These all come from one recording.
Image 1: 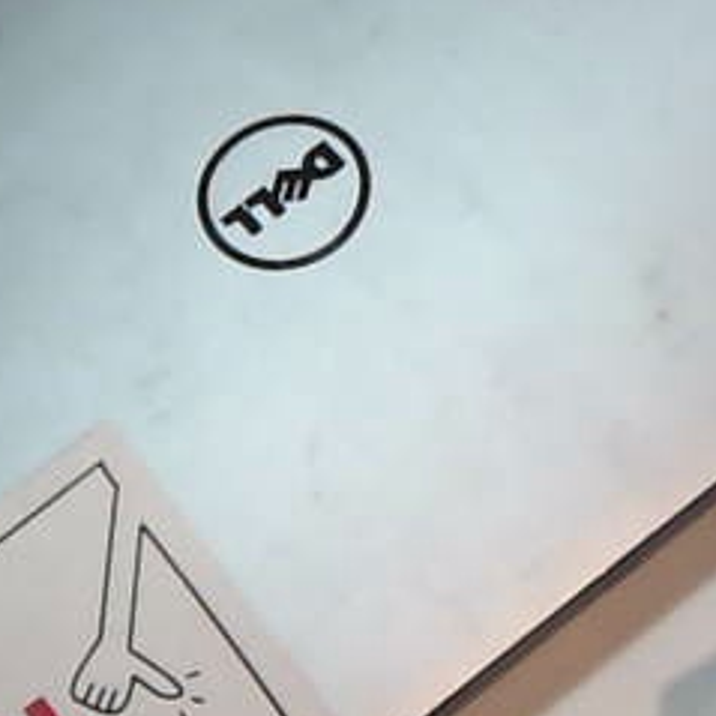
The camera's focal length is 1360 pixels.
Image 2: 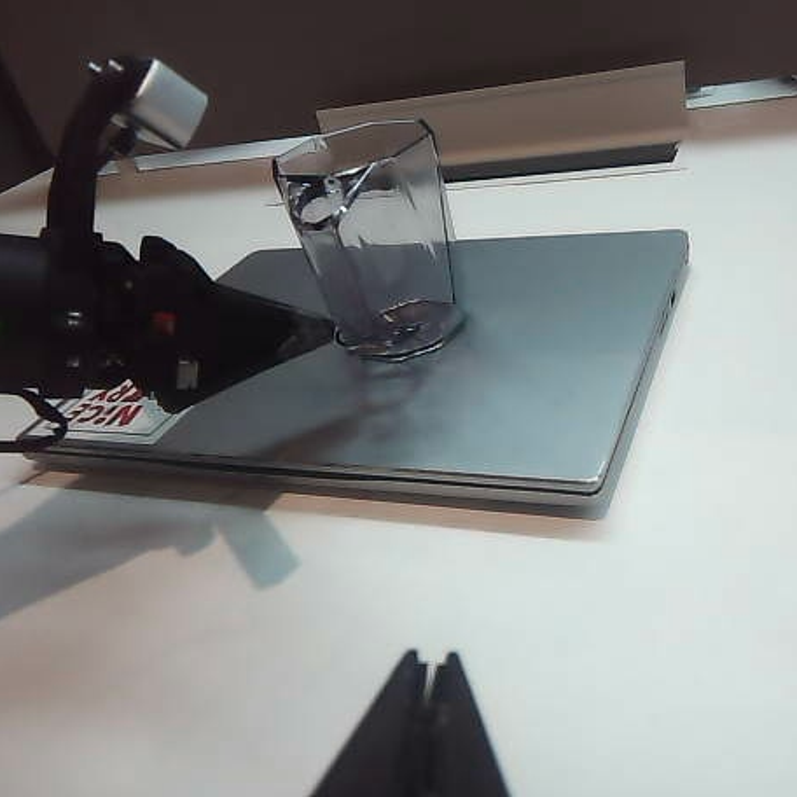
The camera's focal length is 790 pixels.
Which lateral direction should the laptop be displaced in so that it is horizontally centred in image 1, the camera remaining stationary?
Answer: right
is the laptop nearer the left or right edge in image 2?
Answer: right
